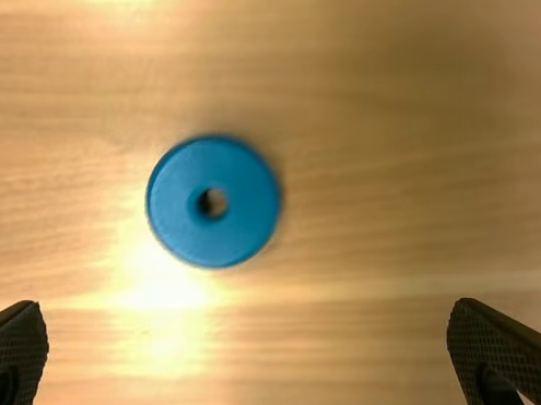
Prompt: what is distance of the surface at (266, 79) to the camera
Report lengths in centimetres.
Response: 21.9

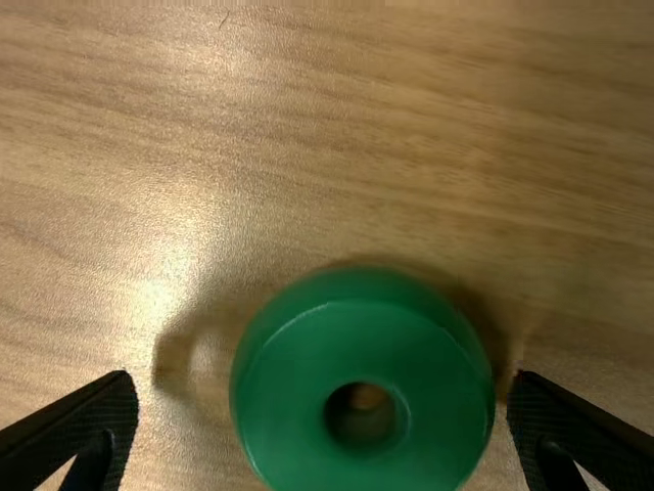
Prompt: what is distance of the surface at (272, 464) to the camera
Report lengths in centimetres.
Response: 8.1

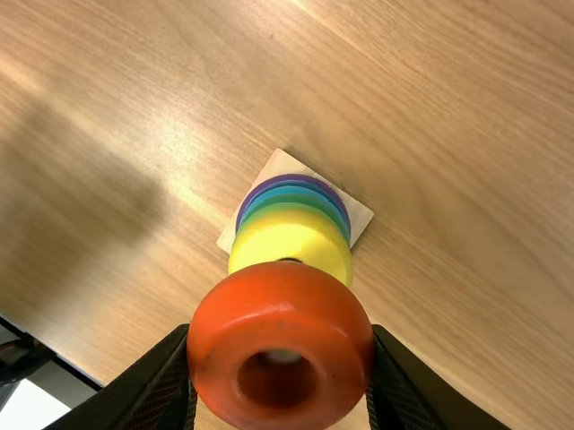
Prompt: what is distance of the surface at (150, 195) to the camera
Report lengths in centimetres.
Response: 27.3

